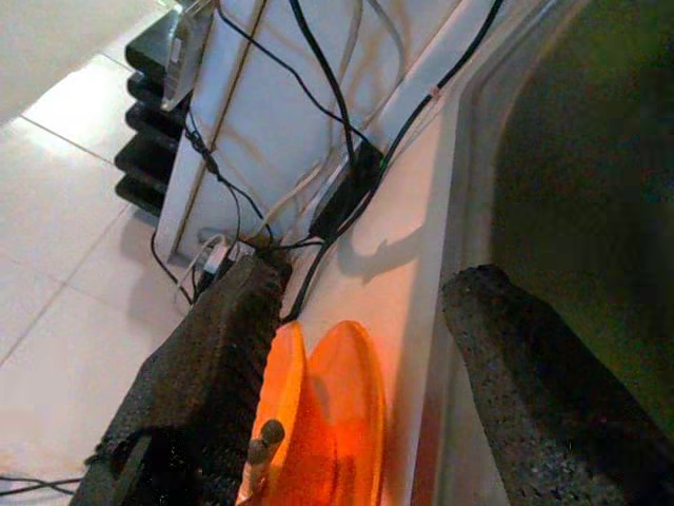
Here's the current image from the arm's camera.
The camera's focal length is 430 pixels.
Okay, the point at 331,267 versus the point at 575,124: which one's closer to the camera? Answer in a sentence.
Of the point at 331,267 and the point at 575,124, nearest the camera position is the point at 575,124.

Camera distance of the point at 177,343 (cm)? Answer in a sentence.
The point at 177,343 lies at roughly 7.1 centimetres from the camera.

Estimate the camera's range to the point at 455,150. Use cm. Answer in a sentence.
Seen from the camera, the point at 455,150 lies at a depth of 33.3 centimetres.

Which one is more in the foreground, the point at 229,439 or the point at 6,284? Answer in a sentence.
Of the point at 6,284 and the point at 229,439, the one nearer the lens is the point at 229,439.

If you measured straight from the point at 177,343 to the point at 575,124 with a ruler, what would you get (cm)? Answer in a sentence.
The Euclidean distance from the point at 177,343 to the point at 575,124 measures 29.8 centimetres.

